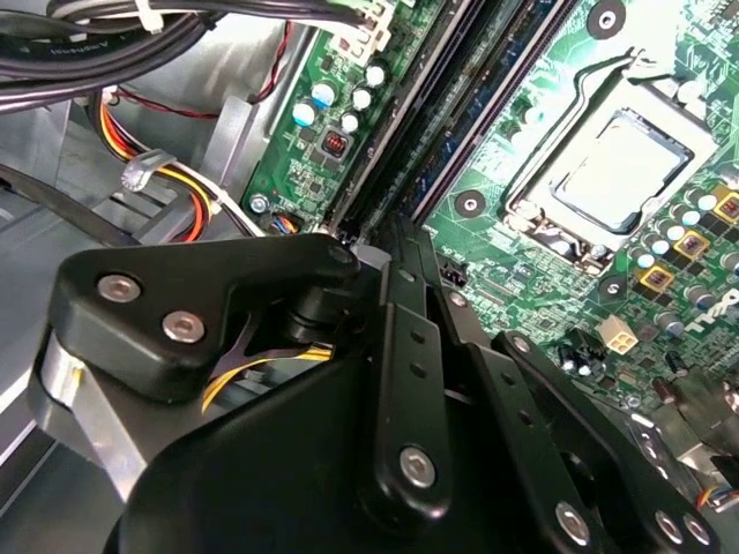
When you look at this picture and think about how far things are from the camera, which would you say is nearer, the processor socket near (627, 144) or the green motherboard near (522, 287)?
the processor socket

